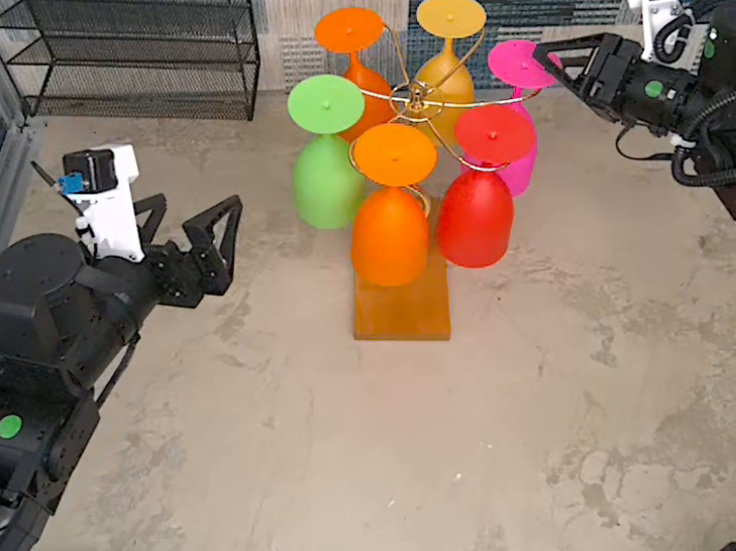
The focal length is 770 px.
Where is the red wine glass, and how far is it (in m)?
(476, 202), 0.777 m
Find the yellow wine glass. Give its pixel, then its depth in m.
(444, 88), 0.901 m
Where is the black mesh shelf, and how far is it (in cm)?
(98, 3), 112.6 cm
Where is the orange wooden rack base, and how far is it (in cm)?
(420, 311), 97.0 cm
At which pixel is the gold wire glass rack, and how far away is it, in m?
(414, 94), 0.777 m
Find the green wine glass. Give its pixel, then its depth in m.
(325, 107), 0.752 m
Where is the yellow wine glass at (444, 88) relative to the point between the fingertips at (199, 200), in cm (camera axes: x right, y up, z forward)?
24.7, 12.4, 20.2
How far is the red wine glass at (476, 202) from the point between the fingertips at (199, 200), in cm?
27.6
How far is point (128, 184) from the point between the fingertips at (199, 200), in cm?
10.8
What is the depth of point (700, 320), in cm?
98.5
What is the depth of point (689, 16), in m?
0.716
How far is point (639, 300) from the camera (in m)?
1.001
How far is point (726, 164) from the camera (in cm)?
61.9
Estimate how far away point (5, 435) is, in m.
0.494
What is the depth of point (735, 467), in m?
0.864
